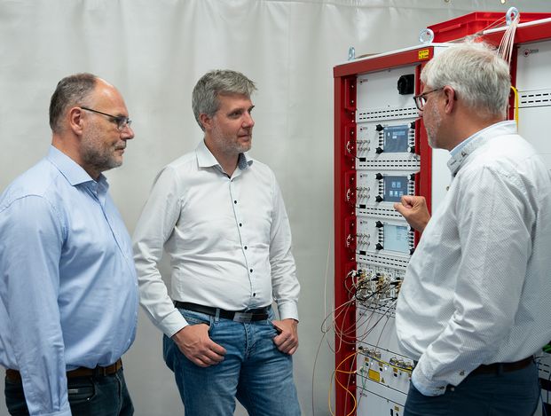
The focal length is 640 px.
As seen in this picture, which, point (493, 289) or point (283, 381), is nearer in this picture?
point (493, 289)

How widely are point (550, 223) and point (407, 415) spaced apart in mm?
693

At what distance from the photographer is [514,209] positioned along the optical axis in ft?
5.30

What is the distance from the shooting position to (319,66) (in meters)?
3.67

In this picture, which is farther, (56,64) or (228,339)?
(56,64)

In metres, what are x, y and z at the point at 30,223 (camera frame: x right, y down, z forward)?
(-0.64, 0.04, 1.67)

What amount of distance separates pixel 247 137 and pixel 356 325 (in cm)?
125

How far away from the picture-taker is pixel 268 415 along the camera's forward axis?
8.26 ft

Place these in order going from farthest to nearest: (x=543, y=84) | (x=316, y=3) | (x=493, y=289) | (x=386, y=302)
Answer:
(x=316, y=3)
(x=386, y=302)
(x=543, y=84)
(x=493, y=289)

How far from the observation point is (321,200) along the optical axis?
373 centimetres

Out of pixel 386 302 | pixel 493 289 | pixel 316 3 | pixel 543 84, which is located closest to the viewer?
pixel 493 289

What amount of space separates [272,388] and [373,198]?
1.08 metres

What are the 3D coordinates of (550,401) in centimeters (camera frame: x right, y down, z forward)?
(110, 77, 253)

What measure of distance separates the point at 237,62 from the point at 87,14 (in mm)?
814

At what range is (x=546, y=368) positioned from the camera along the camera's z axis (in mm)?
2494

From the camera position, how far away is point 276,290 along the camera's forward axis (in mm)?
2740

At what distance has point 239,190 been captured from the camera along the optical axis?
8.48 ft

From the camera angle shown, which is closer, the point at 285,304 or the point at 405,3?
the point at 285,304

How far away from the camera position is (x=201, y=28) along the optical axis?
11.2ft

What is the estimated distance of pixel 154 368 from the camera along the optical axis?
339 cm

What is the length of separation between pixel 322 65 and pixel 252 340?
185 cm

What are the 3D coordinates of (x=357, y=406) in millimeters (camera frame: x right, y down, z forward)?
(420, 1021, 3266)

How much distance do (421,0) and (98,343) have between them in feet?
9.78
